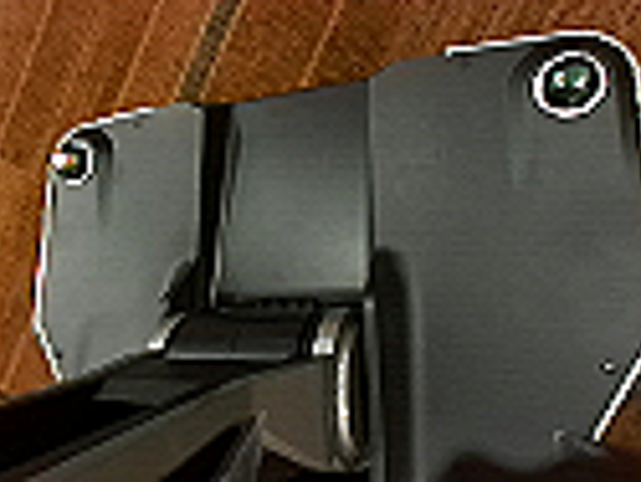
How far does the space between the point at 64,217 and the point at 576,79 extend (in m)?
0.56

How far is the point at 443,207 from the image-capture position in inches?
15.75

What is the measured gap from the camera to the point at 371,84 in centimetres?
44.3

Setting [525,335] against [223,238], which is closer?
[525,335]

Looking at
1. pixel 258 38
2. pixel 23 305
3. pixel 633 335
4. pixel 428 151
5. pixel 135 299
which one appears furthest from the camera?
pixel 23 305

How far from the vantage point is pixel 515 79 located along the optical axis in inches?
15.57

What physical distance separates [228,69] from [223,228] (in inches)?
15.55

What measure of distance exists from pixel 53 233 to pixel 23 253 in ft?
1.56

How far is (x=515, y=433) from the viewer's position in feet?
1.18

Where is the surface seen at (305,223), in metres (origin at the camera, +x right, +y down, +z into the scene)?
(-0.015, -0.019, 0.482)

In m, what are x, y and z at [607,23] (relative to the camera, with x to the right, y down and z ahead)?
(0.380, -0.290, 0.600)

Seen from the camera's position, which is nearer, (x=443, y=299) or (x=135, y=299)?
(x=443, y=299)

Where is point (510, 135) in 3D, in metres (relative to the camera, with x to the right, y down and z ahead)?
(0.163, -0.090, 0.392)

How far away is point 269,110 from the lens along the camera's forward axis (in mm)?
524

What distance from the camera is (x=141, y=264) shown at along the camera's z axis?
1.684 ft

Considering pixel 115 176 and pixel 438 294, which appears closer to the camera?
pixel 438 294

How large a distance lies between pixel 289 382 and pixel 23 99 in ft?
3.13

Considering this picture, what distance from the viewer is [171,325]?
1.276ft

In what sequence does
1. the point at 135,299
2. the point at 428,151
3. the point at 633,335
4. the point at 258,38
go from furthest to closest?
the point at 258,38 > the point at 135,299 > the point at 428,151 > the point at 633,335

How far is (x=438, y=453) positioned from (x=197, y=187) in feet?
1.16

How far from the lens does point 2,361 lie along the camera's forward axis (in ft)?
3.19

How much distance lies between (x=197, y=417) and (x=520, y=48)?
38.3cm

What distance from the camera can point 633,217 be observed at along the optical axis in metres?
0.36
